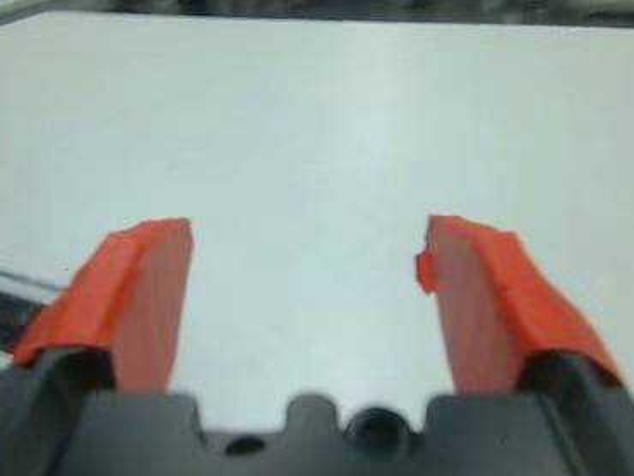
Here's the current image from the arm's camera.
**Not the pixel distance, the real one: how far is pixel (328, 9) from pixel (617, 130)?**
roughly 2.982 meters

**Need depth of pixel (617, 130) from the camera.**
roughly 0.352 meters

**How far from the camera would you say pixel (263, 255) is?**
roughly 0.264 meters

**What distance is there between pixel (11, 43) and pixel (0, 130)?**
roughly 0.331 meters

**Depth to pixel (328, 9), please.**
roughly 3.059 meters

